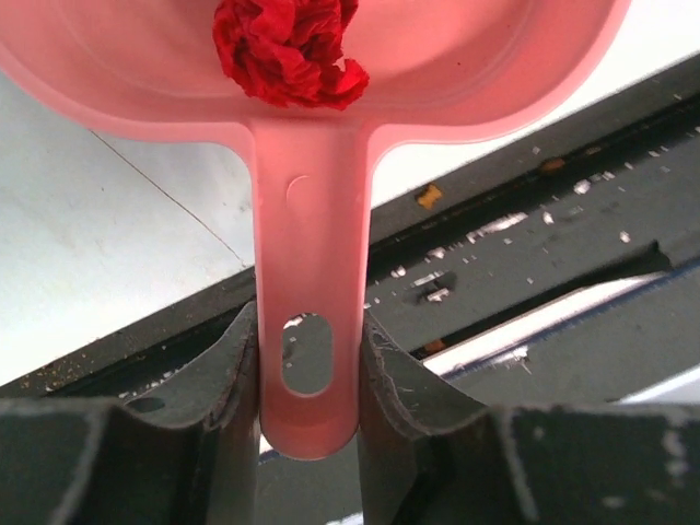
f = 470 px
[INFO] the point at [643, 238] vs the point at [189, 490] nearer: the point at [189, 490]
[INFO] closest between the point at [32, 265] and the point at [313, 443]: the point at [313, 443]
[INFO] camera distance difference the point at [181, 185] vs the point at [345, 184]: 6.0 cm
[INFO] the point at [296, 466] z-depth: 21.9 cm
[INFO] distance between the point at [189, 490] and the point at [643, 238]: 21.2 cm
